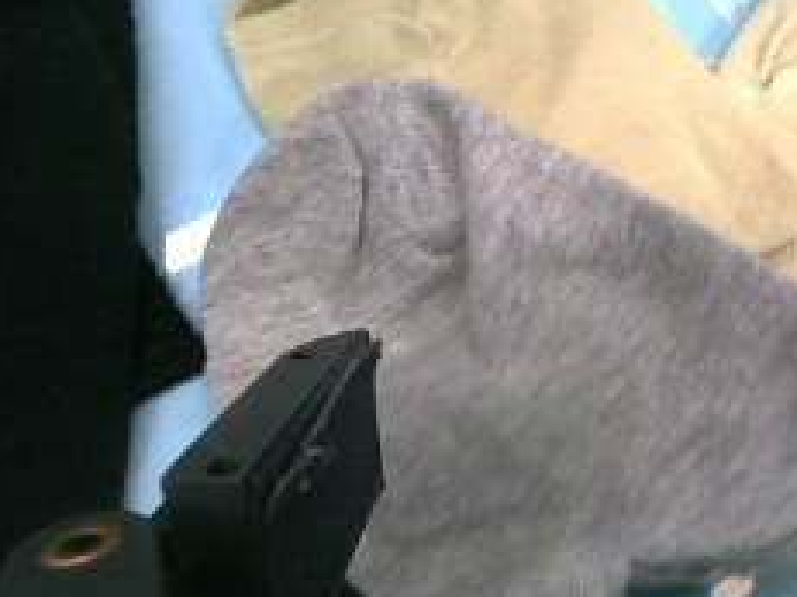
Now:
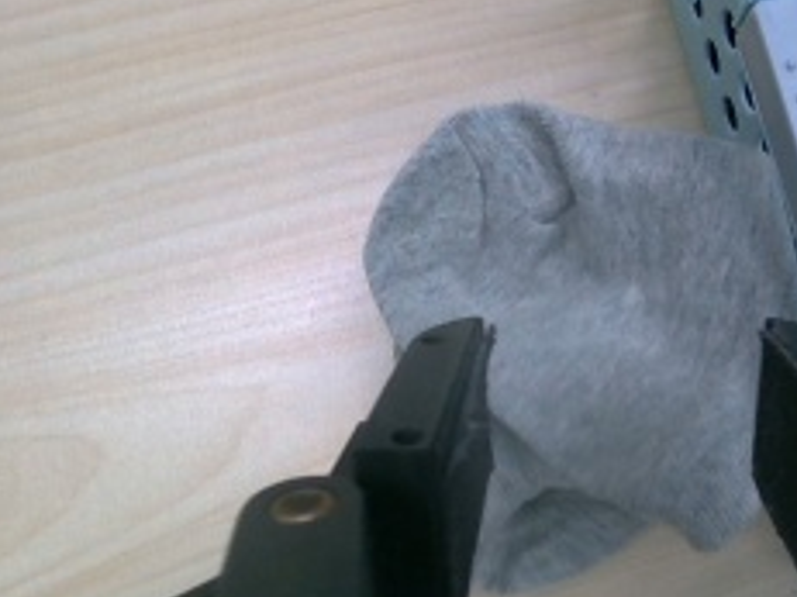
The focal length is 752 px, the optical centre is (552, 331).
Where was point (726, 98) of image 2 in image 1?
out of view
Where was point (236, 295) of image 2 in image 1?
out of view
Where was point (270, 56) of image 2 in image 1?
out of view
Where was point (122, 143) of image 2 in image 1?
out of view
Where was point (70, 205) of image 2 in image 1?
out of view
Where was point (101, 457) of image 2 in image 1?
out of view
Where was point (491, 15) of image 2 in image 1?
out of view
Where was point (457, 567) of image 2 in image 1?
on the gripper
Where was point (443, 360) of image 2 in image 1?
on the gripper
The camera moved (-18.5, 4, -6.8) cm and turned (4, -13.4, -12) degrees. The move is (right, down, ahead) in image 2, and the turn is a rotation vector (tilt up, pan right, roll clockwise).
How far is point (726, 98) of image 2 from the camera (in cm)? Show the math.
Same point in image 1: out of view, so can't triangulate
Estimated depth ≈ 18.5 cm
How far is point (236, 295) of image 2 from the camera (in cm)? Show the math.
Same point in image 1: out of view, so can't triangulate
Estimated depth ≈ 19.4 cm
